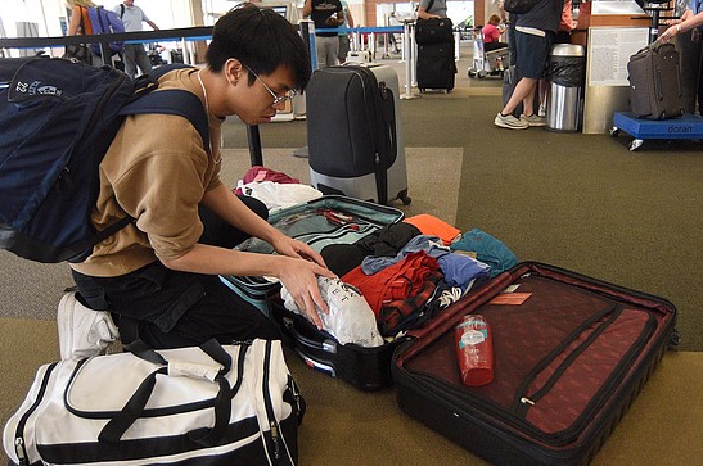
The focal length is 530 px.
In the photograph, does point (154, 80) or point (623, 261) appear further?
point (623, 261)

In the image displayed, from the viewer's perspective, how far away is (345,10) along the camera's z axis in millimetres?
7215

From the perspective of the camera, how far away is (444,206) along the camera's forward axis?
300 cm

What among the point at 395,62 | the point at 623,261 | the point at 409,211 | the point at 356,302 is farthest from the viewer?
the point at 395,62

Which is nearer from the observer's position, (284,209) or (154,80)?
(154,80)

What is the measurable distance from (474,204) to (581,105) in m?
2.57

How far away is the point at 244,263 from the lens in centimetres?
136

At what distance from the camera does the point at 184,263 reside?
131cm

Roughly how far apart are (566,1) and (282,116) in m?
3.39

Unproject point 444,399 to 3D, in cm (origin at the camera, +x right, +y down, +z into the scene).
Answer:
(22, 40, 126)

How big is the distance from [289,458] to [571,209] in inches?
85.7

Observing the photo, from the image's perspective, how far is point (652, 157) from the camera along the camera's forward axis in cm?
387

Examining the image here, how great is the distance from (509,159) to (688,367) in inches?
107

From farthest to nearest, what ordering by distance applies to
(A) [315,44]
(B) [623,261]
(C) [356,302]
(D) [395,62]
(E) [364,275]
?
(D) [395,62]
(A) [315,44]
(B) [623,261]
(E) [364,275]
(C) [356,302]

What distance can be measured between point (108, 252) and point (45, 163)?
0.87ft

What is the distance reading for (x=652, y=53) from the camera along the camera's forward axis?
3.76 metres

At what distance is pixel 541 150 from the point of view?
4.25 m

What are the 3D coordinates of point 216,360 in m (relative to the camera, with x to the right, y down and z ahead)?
(-0.31, 0.30, 1.30)

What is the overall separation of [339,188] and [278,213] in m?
0.51

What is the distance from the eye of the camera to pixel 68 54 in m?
5.33

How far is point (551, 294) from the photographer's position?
165 centimetres

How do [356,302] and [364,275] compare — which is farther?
[364,275]

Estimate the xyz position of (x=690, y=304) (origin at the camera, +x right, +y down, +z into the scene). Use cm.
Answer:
(122, 26, 182)
